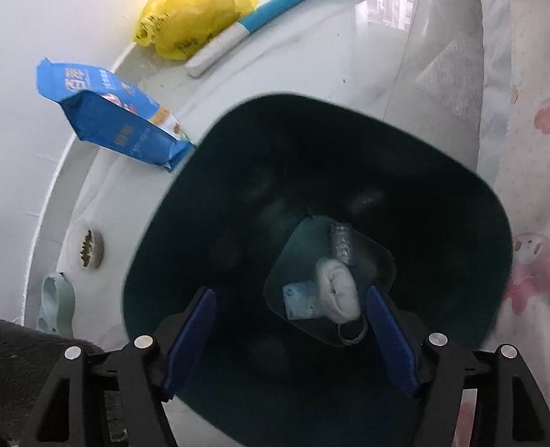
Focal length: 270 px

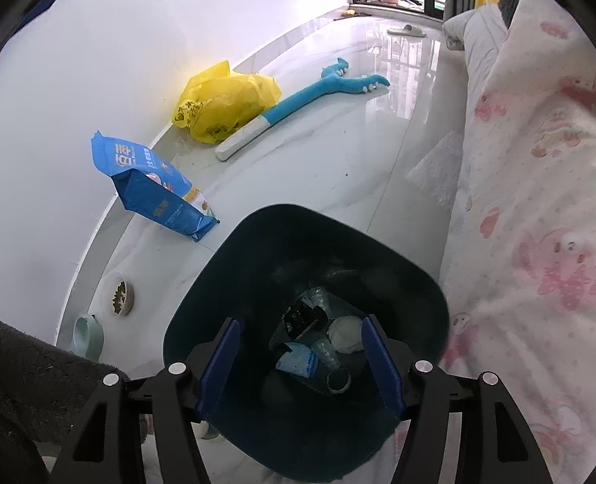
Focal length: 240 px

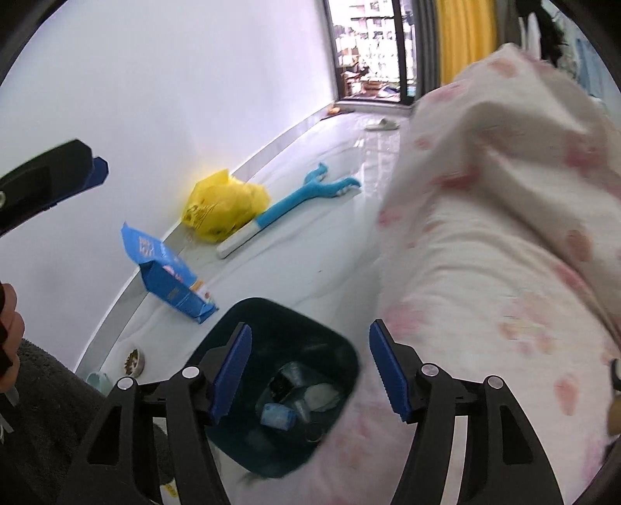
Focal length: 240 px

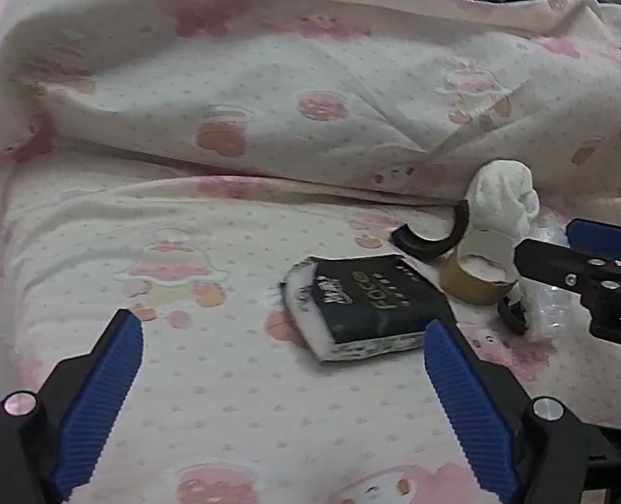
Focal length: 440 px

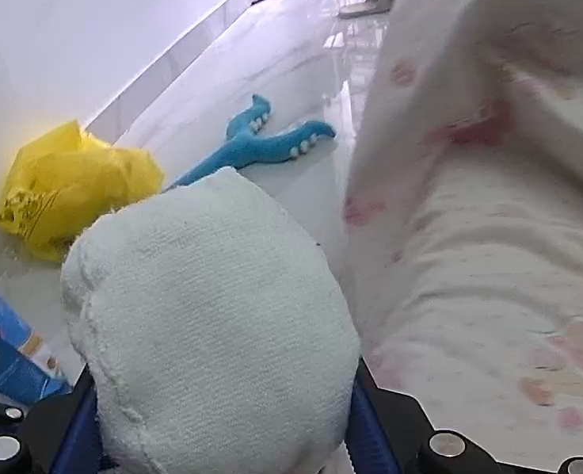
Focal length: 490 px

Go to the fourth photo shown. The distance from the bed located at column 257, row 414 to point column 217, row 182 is 144 millimetres.
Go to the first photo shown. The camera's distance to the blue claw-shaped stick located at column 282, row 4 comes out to 534 millimetres.
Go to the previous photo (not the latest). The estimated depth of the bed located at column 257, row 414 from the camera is 166 millimetres.
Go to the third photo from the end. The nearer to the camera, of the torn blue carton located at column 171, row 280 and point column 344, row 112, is the torn blue carton located at column 171, row 280.
